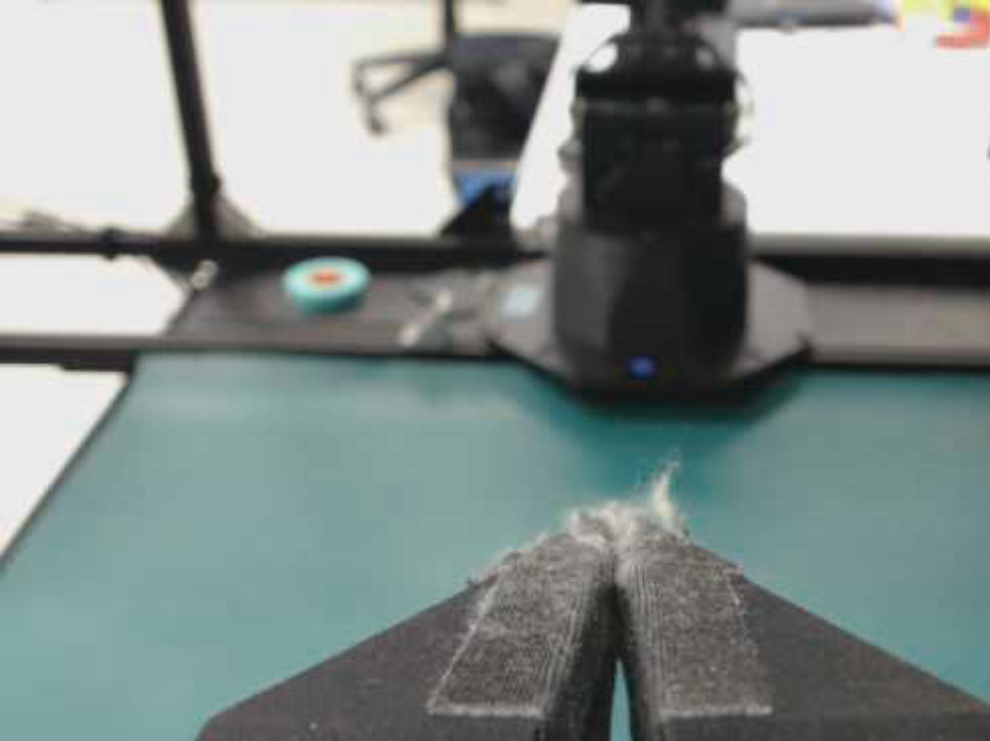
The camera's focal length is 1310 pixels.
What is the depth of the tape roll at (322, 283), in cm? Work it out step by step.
Real span ≈ 5.5 cm
Edges: (283, 285), (368, 285)
Span in the image = 368 - 283 = 85 px
Distance from the camera = focal length × real span / span in the image = 1310 × 5.5 / 85 = 84.8 cm
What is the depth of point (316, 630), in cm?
58.8
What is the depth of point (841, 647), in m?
0.104
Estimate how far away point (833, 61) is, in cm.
145.6
